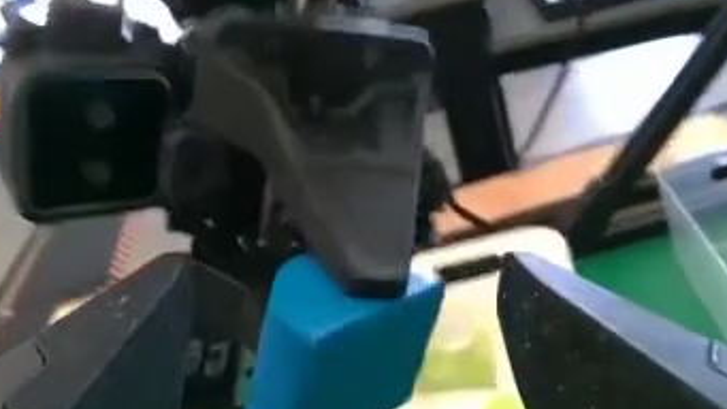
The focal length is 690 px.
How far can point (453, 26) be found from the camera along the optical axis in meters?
0.940

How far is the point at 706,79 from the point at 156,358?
0.515 metres

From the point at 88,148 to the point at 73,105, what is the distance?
0.045 ft

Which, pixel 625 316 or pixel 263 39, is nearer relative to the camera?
pixel 625 316

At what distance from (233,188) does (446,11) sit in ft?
2.566

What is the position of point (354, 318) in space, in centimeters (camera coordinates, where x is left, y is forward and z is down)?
(0.2, 12.0, 1.9)

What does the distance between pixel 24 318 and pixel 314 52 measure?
265.6 centimetres

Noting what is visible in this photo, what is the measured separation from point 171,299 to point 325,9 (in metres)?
0.109

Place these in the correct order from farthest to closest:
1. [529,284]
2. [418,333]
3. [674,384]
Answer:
[418,333] → [529,284] → [674,384]

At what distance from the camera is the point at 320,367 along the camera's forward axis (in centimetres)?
11.8

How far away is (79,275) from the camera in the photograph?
2667 mm

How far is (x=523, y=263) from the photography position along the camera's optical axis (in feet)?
0.340

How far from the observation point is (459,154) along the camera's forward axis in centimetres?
101.5

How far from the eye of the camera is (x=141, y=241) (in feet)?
9.111

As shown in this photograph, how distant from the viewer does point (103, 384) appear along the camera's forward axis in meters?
0.068

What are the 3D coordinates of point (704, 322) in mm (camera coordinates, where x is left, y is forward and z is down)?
(-229, 501, 80)

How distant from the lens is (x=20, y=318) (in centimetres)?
247.2

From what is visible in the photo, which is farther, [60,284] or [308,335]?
[60,284]

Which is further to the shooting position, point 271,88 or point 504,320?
point 271,88

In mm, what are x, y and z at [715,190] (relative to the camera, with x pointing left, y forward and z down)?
(-257, 543, -11)

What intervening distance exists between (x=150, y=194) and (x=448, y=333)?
329mm

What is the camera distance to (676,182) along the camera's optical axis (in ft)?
1.767

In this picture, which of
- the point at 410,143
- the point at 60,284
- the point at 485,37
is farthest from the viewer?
the point at 60,284
